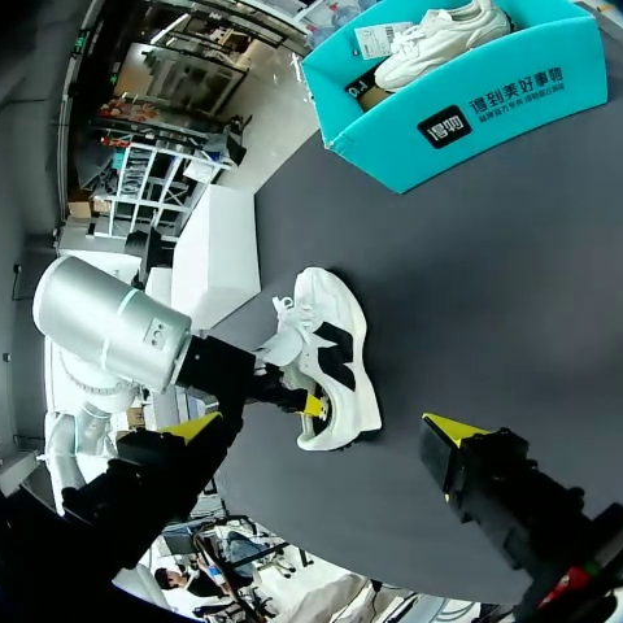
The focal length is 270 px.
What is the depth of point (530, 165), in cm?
22.6
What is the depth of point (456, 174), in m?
0.306
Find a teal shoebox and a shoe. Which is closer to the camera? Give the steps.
Teal shoebox: pixel (489, 116), depth ≈ 20.7 cm
Shoe: pixel (325, 314), depth ≈ 40.8 cm
Depths: 20.7 < 40.8
Closer: teal shoebox
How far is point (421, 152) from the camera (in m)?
0.282
